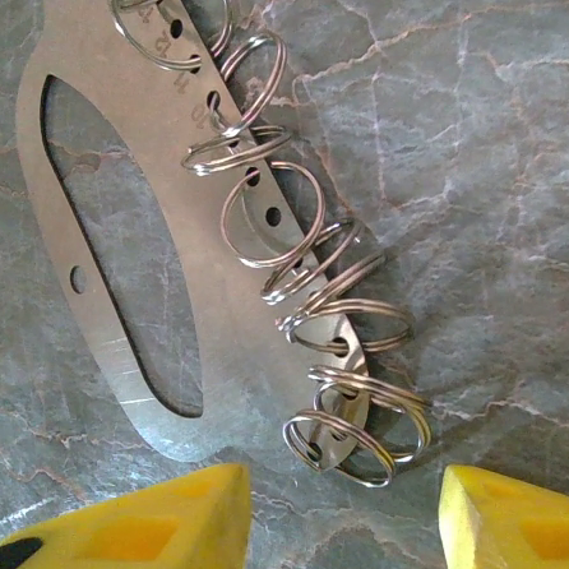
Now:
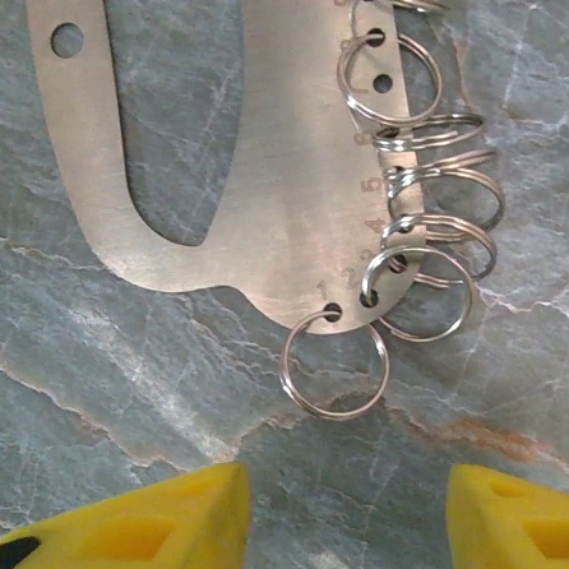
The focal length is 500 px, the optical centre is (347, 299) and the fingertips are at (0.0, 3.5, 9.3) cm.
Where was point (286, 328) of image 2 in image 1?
[275, 474]
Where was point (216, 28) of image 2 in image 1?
[146, 224]
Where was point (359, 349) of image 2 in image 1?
[335, 485]
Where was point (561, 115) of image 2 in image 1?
[444, 181]
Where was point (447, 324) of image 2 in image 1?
[407, 449]
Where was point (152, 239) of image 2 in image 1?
[167, 415]
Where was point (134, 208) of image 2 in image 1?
[151, 392]
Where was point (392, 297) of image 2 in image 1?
[357, 425]
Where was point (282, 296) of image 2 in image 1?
[269, 446]
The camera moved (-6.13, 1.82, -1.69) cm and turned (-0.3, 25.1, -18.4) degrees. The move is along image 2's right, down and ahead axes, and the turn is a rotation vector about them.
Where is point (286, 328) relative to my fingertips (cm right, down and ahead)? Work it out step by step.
Same point in image 1: (275, 474)
Lens distortion: small
With the camera's turn undone = (275, 474) rotated by (0.3, -25.1, 18.4) degrees = (-45, 429)
Shift in x = -45 - 286 = -331 px
Pixels from centre = -45 - 347 = -392 px
Depth = (focal length * move right - pixels from centre * move ahead) / shift = (500 * (-6.13) - (-392) * (-1.69)) / (-331) = (-3065 - 662.48) / (-331) = -3727.48 / (-331) = 11.3 cm
Right of the camera = (x - centre x) * depth / focal length = (286 - 347) * 11.3 / 500 = -1.4 cm
Down from the camera = (y - centre y) * depth / focal length = (328 - 299) * 11.3 / 500 = 0.7 cm
Offset = (right, down, depth) - fingertips = (-1.4, 0.7, 11.3) - (0.0, 3.5, 9.3) = (-1.4, -2.8, 2.0) cm
Between the fingers? no
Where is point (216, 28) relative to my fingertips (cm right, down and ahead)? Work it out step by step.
Same point in image 1: (146, 224)
Lens distortion: small
With the camera's turn undone = (146, 224) rotated by (0.3, -25.1, 18.4) degrees = (-130, 73)
Shift in x = -130 - 216 = -346 px
Pixels from centre = -130 - 347 = -477 px
Depth = (focal length * move right - pixels from centre * move ahead) / shift = (500 * (-6.13) - (-477) * (-1.69)) / (-346) = (-3065 - 806.13) / (-346) = -3871.13 / (-346) = 11.2 cm
Right of the camera = (x - centre x) * depth / focal length = (216 - 347) * 11.2 / 500 = -2.9 cm
Down from the camera = (y - centre y) * depth / focal length = (28 - 299) * 11.2 / 500 = -6.1 cm
Offset = (right, down, depth) - fingertips = (-2.9, -6.1, 11.2) - (0.0, 3.5, 9.3) = (-2.9, -9.6, 1.9) cm
Between the fingers? no
